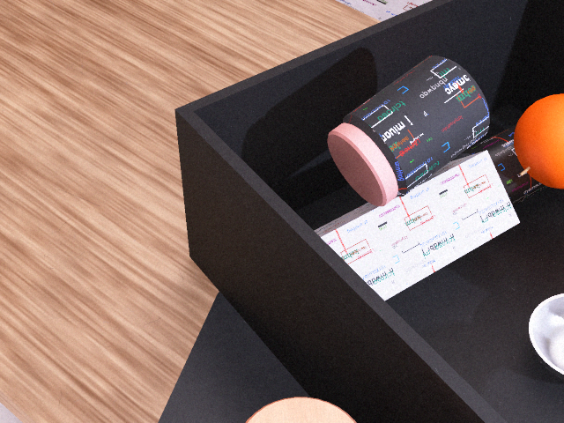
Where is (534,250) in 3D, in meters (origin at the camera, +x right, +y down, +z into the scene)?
(0.228, 0.035, 0.855)

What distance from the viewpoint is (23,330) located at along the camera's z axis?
79.5 centimetres

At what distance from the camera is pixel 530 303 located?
31.98 inches

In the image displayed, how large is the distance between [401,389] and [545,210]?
35.2 cm

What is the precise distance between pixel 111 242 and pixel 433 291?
0.961 feet

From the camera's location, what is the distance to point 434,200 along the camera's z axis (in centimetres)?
77.6

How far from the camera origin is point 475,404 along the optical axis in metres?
0.544

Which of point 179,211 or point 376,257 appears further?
point 179,211

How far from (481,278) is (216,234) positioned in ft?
0.786

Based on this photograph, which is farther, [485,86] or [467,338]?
[485,86]

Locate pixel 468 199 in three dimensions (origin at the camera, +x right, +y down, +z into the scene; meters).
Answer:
(0.155, -0.010, 0.789)

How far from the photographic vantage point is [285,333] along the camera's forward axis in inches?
28.95

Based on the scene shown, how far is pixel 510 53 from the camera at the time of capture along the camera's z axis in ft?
3.111

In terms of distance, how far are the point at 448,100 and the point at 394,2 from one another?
1907mm

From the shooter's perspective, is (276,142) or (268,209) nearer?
(268,209)

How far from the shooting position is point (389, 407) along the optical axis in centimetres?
63.5

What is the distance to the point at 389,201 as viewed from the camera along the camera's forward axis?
74.4cm
